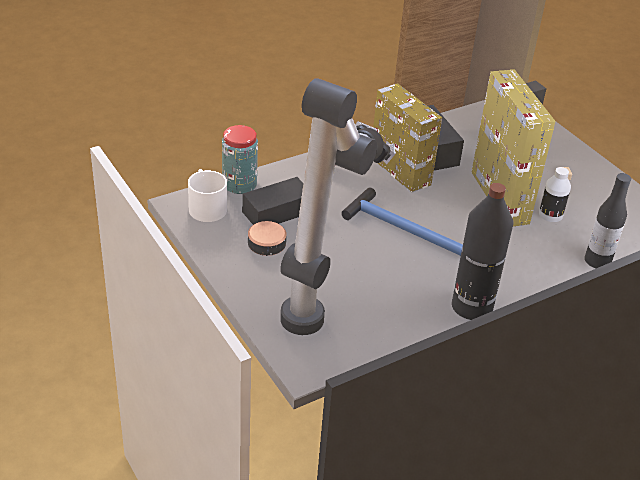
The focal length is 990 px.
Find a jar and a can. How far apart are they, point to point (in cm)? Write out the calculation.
Jar: pixel (240, 158), depth ≈ 225.6 cm
Can: pixel (267, 238), depth ≈ 215.6 cm
Gap in the image plane ≈ 19.4 cm
Depth gap = 225.6 − 215.6 = 10.0 cm
Distance = √(gap in the image plane² + depth gap²) = √(19.4² + 10.0²) = 21.8 cm
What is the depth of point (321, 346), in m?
1.965
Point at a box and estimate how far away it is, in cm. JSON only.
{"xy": [513, 143], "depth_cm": 219.5}
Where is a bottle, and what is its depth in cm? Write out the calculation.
Pixel: (608, 225)
Opposite edges: (597, 216), (623, 225)
Size in the image = √((623 − 597)² + (225 − 216)²) = 28 px
Real size ≈ 5.6 cm
Distance = focal length × real size ÷ size in the image = 990 × 5.6 ÷ 28 = 198.0 cm
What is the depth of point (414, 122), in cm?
226.4
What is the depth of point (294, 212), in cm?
225.7
